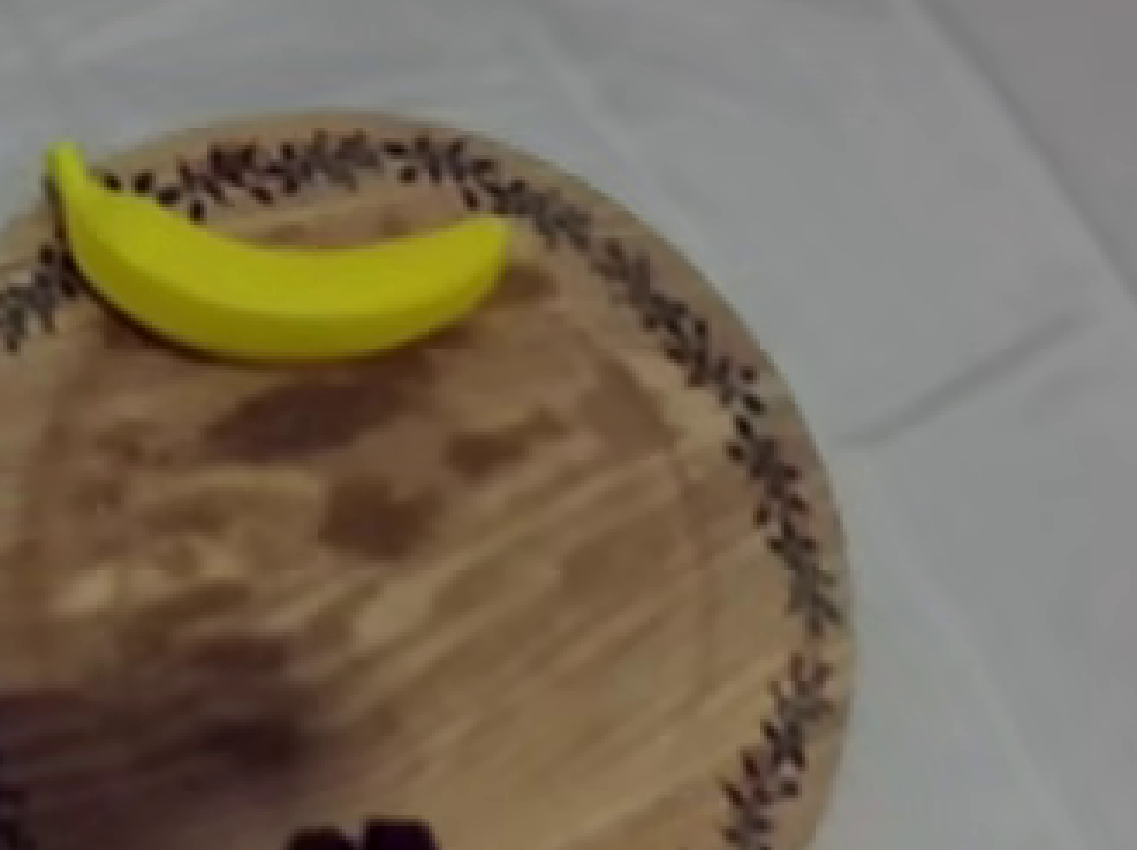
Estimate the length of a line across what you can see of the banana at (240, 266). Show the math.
Real span ≈ 12.7 cm
Edge pixels: (67, 236), (476, 307)
Span in pixels = sqrt((476 - 67)^2 + (307 - 236)^2) = 415 px
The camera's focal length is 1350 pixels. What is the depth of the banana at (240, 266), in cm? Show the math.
Distance from the camera = focal length * real span / span in pixels = 1350 * 12.7 / 415 = 41.3 cm
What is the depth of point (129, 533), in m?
0.39
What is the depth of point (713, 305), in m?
0.45
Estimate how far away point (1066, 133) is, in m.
0.54
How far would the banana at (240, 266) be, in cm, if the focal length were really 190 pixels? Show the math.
Distance from the camera = focal length * real span / span in pixels = 190 * 12.7 / 415 = 5.8 cm
